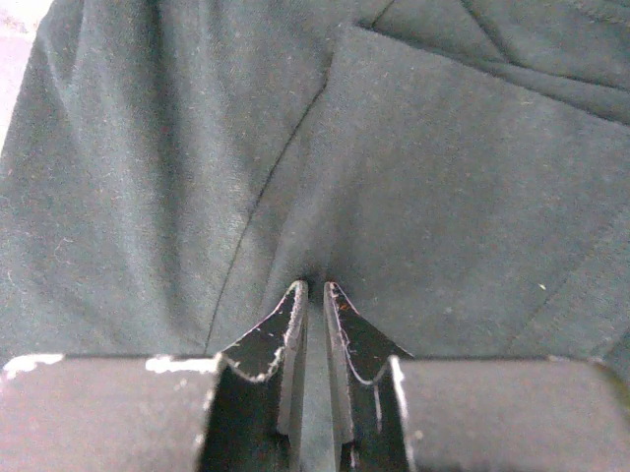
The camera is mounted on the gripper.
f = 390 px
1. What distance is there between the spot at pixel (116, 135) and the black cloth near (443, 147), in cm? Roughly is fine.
~12 cm
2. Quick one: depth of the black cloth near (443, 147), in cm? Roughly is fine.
~13 cm
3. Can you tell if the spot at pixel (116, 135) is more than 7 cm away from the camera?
yes
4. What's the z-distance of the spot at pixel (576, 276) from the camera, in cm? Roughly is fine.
~13 cm
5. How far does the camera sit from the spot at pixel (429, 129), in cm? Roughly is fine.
~13 cm
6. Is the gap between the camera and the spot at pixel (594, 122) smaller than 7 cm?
no
